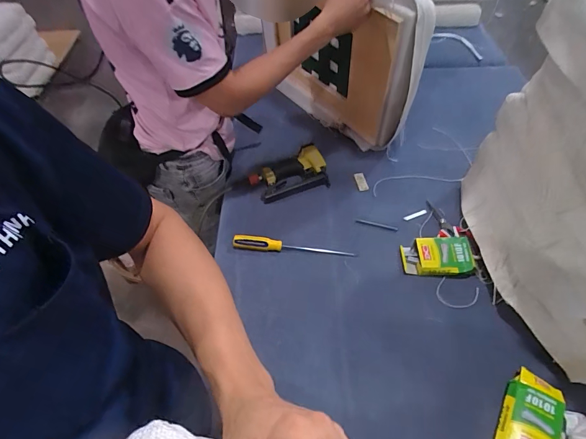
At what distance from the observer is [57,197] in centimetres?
27.0

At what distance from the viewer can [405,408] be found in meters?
0.712

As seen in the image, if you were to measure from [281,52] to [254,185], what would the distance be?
360 mm

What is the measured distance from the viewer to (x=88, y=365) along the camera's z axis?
0.277 metres

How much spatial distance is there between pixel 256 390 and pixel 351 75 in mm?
807

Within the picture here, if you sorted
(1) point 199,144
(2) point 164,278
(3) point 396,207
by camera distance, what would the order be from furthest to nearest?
(3) point 396,207, (1) point 199,144, (2) point 164,278

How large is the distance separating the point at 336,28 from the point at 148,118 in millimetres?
446

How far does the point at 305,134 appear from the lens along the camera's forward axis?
43.96 inches

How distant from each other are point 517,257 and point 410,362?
0.977 ft

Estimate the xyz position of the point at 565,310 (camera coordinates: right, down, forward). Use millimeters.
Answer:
(457, 153, 599)

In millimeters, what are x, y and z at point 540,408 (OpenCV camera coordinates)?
(414, 316, 598)

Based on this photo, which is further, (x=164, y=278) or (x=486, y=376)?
(x=486, y=376)

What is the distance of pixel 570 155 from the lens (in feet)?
1.846

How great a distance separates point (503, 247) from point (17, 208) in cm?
82.0

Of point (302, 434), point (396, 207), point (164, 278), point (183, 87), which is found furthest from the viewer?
point (396, 207)

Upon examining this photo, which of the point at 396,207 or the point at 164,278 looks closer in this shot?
the point at 164,278

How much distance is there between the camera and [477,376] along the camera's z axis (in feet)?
2.226

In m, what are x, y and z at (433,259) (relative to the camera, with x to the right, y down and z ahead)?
(0.305, 0.087, 0.776)

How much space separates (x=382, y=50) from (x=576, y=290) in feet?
1.882

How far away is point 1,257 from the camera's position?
0.218 meters

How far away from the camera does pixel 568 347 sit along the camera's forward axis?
617 millimetres

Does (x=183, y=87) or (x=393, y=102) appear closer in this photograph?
(x=183, y=87)

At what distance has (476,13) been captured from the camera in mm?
1320
